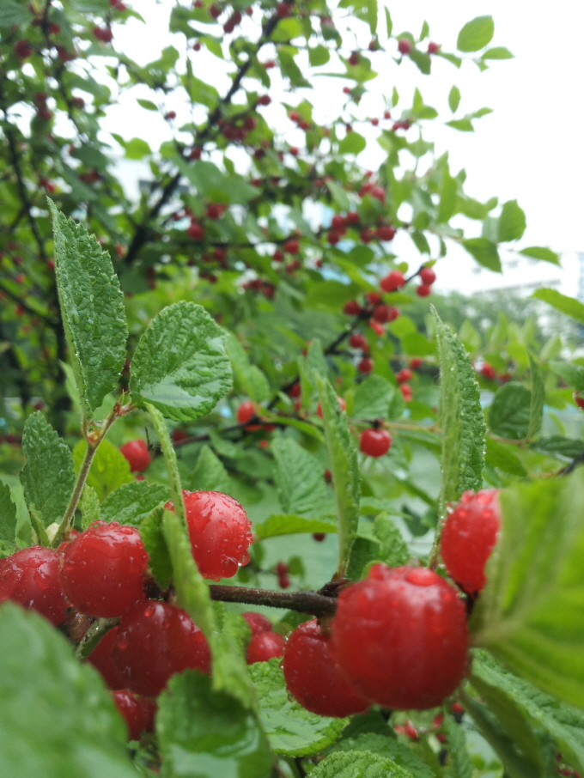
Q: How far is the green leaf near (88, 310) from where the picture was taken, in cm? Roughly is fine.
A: 8 cm
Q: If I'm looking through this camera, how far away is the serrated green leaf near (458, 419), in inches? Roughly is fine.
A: 3 in
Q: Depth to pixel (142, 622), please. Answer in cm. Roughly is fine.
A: 7 cm
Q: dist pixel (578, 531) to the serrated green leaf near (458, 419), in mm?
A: 22 mm
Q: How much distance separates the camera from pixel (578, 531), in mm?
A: 50 mm
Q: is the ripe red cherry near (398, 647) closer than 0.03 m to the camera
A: no
